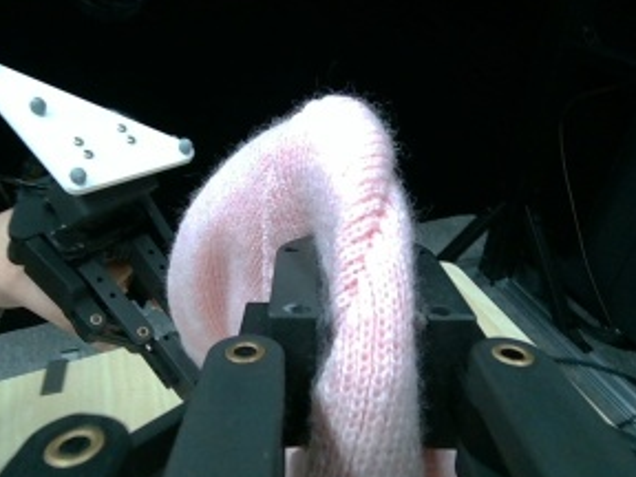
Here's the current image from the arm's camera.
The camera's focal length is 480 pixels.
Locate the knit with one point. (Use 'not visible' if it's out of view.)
[354, 297]

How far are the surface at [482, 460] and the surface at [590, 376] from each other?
1.56 m

